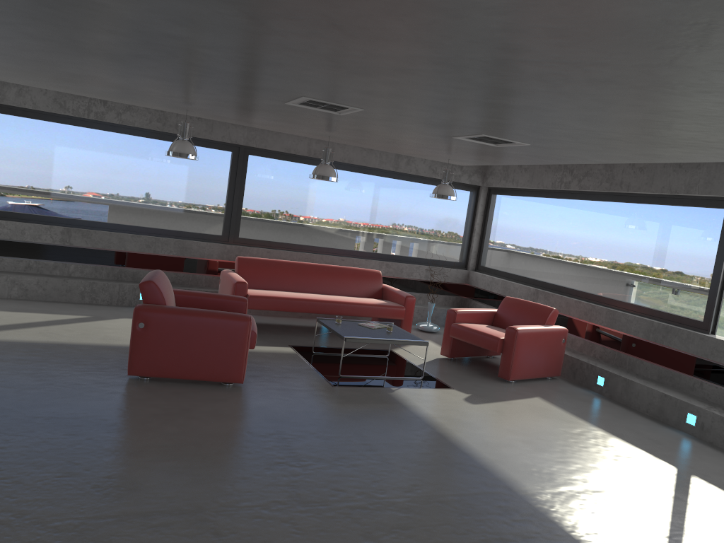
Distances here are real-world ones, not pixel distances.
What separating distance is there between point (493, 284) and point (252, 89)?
20.4 ft

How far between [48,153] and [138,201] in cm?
130

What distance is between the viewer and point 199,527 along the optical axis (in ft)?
11.0

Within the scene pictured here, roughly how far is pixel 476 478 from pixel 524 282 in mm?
5744

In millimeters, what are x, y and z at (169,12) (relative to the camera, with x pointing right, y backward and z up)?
(-983, -3201, 1323)

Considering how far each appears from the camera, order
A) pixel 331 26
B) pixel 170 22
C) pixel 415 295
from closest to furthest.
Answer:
pixel 331 26
pixel 170 22
pixel 415 295

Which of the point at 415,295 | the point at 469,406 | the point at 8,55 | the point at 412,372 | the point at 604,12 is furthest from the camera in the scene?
the point at 415,295

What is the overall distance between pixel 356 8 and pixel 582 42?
99 centimetres

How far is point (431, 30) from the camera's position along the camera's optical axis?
9.43 feet

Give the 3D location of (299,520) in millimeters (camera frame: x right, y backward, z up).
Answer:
(-355, -3558, -1410)

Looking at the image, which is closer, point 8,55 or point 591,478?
point 591,478

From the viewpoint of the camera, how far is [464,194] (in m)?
11.0

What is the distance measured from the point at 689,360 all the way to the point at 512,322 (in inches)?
84.4

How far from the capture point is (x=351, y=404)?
577cm

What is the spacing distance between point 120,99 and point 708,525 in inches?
277

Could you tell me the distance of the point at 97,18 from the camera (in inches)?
140

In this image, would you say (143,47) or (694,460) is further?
(694,460)

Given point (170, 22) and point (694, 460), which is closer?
point (170, 22)

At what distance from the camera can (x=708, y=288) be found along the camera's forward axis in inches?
274

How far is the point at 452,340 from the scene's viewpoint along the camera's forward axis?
26.5 feet

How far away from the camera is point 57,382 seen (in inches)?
206

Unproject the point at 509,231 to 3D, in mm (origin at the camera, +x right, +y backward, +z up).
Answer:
(2447, -10407, 663)

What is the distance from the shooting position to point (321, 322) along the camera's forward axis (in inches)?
288
